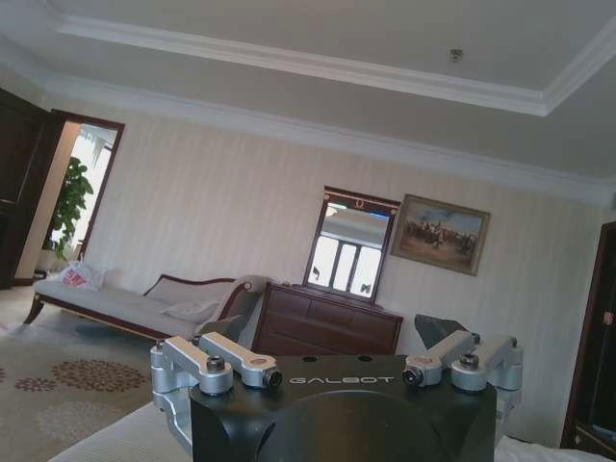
Prompt: Camera-wise, point <109, 298> or point <51, 439>, which is closer? Answer in a sentence.
Response: Point <51, 439> is closest.

Prompt: How far away from the viewer does point <589, 325> sit? Answer in a sentence.
Response: I'd say 3.18 m.

Prompt: At what distance from the camera does point <326, 215> appear? Tell me briefly.
Response: Close to 3.67 m.

